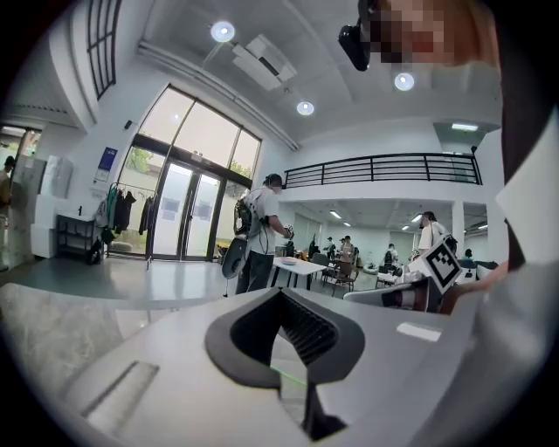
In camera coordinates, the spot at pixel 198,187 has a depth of 2.95 meters.
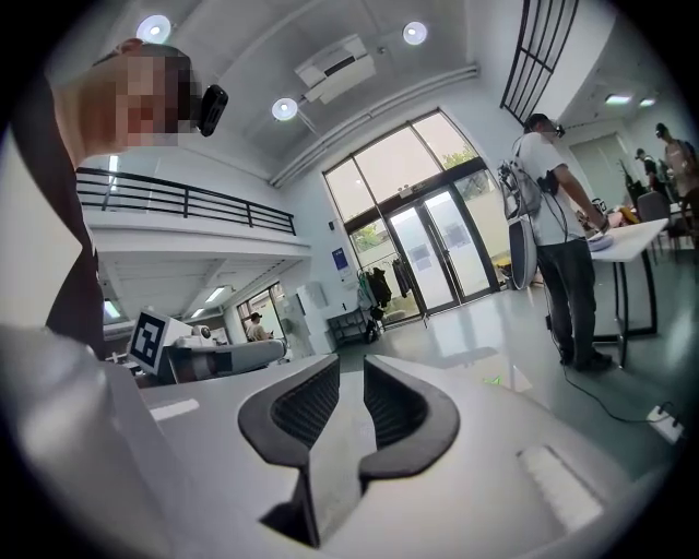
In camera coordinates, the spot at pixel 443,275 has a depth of 3.02 meters.
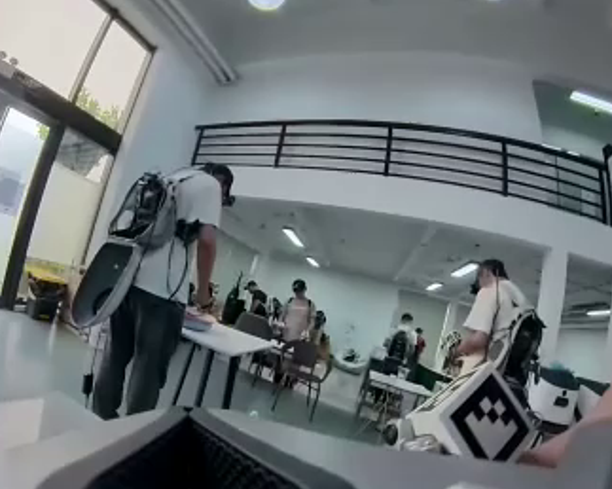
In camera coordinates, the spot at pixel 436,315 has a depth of 7.19 meters.
